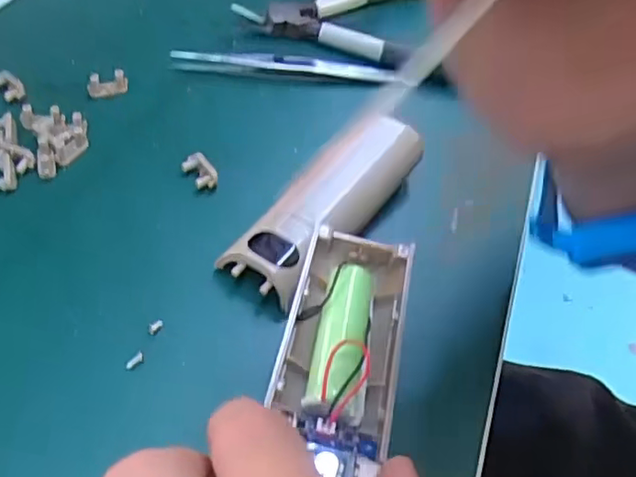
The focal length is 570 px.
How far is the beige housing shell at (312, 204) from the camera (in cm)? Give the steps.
Edge pixels: (414, 128), (260, 292)
True size ≈ 9.2 cm
Size in pixels = √((414 - 260)² + (292 - 128)²) = 225 px
Depth = focal length × true size / size in pixels = 570 × 9.2 / 225 = 23.3 cm
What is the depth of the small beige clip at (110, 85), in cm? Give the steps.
Edge pixels: (86, 88), (128, 80)
True size ≈ 2.1 cm
Size in pixels = √((128 - 86)² + (88 - 80)²) = 43 px
Depth = focal length × true size / size in pixels = 570 × 2.1 / 43 = 27.8 cm
